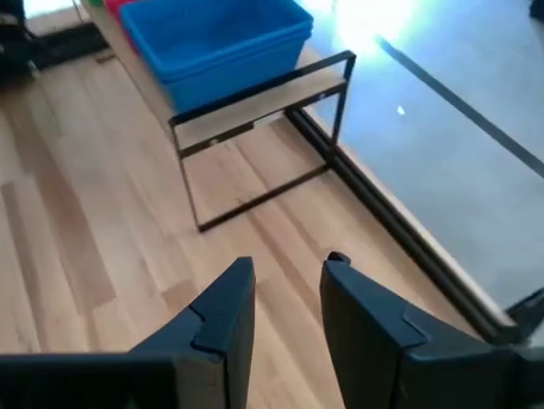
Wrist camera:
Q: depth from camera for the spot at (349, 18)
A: 230.6 cm
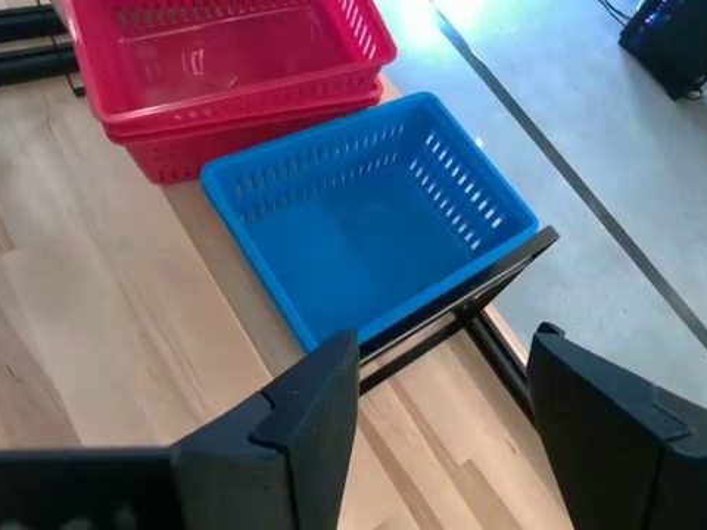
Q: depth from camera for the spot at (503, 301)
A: 148.2 cm
